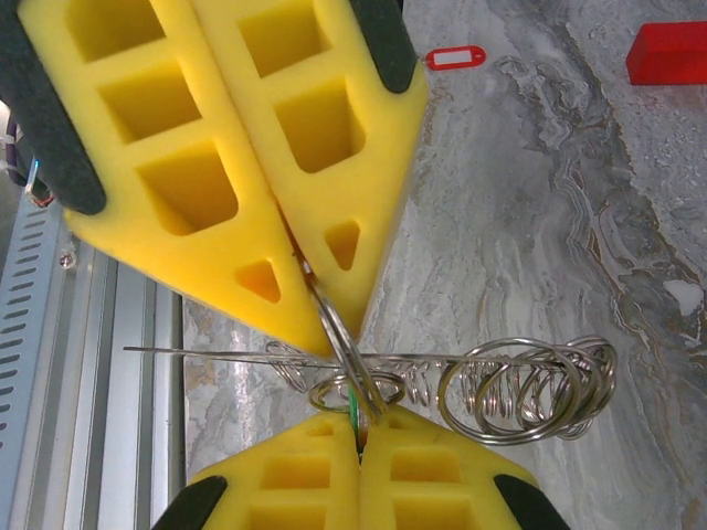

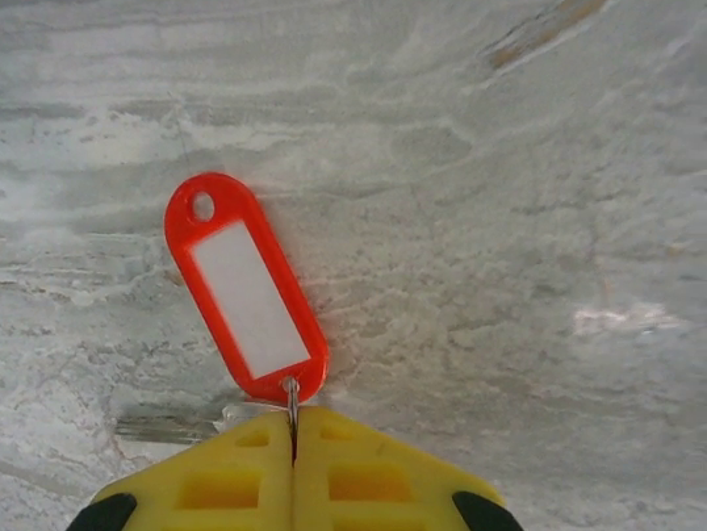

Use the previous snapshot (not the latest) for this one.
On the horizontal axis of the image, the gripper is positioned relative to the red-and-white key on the left.
